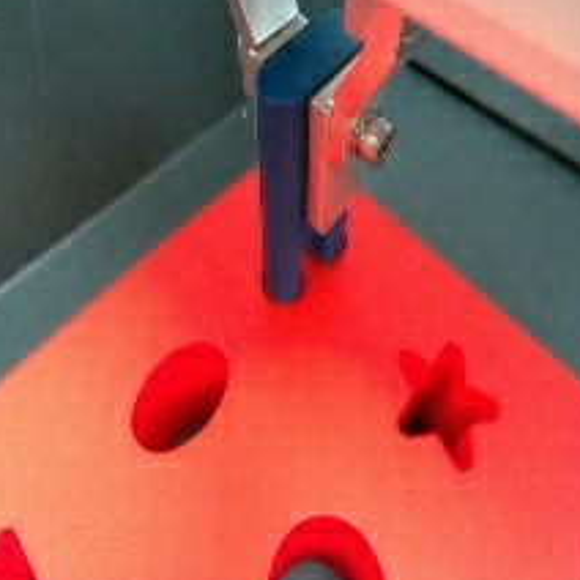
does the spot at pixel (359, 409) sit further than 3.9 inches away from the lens Yes
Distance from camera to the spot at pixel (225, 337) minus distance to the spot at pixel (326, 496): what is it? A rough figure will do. ~1 inch
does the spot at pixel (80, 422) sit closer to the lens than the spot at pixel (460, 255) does Yes
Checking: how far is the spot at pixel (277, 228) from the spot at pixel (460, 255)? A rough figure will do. ~6 inches
